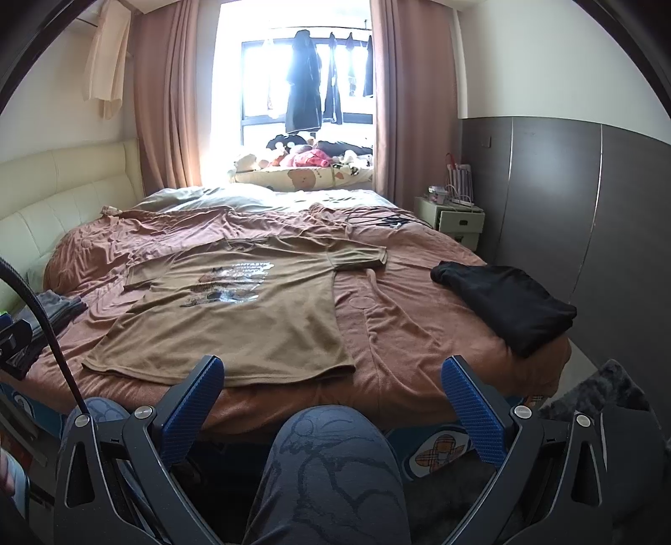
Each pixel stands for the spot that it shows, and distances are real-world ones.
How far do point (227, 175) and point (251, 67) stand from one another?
151.7cm

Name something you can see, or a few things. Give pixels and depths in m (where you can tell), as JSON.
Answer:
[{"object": "rust-covered bed", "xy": [419, 335], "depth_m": 0.447}, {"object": "curtained window", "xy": [278, 70]}]

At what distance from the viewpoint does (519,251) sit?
1.368 m

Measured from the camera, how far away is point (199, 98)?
140.0 centimetres

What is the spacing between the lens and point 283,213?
123.8 cm

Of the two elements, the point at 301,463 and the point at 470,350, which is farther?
the point at 470,350

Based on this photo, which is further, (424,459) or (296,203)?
(296,203)

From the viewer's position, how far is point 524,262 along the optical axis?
133.4 centimetres

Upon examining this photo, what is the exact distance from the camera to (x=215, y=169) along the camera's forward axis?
173.6 cm

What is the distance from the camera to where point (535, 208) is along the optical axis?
3.861 ft

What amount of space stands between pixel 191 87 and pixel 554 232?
259.5 cm

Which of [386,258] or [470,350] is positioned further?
[386,258]

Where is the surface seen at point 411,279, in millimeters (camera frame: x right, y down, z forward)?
(195, -7, 641)

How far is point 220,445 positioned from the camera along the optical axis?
1.149 feet

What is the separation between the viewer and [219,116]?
1626 mm

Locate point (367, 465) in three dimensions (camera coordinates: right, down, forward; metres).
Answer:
(0.031, 0.170, 0.197)

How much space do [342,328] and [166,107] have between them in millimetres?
2006

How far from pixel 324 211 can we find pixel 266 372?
3.016 ft
